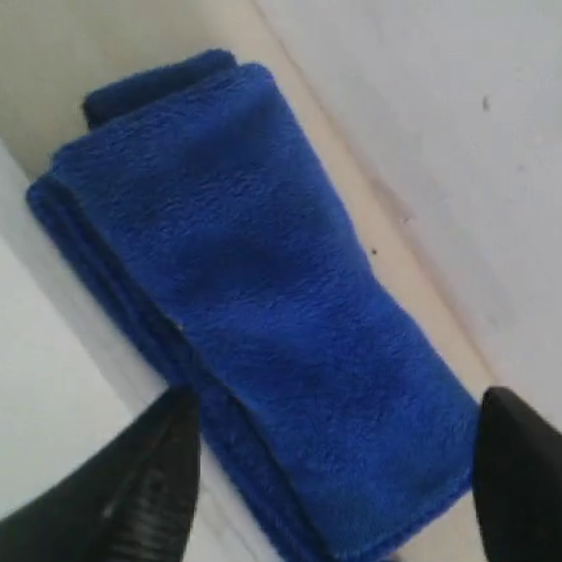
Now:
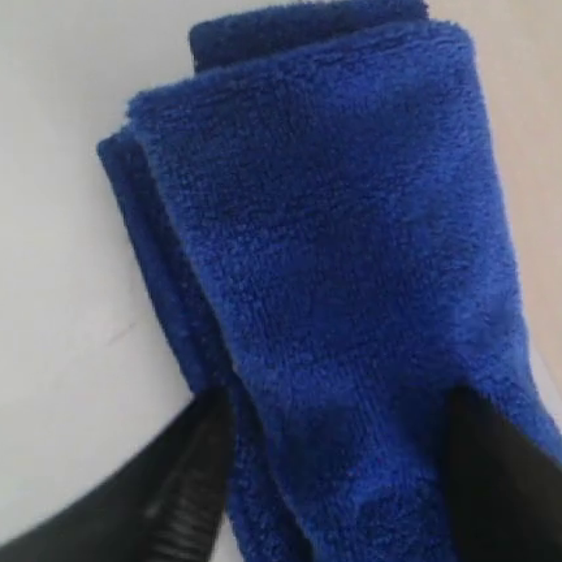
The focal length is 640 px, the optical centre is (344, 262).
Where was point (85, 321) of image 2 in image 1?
out of view
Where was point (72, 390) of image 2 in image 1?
out of view
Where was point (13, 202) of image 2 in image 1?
out of view
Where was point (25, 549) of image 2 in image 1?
on the gripper
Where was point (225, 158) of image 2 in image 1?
moved
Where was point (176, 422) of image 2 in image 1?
on the gripper
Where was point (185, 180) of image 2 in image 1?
moved
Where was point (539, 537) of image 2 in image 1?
on the gripper
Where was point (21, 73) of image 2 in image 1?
out of view
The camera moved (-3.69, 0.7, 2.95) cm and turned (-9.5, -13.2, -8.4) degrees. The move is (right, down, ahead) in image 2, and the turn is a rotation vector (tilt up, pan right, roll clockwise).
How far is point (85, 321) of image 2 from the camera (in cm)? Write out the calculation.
Same point in image 1: out of view, so can't triangulate
Depth by eye: about 14.8 cm
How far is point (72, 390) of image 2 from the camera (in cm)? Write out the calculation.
Same point in image 1: out of view, so can't triangulate
Depth by eye: about 14.7 cm
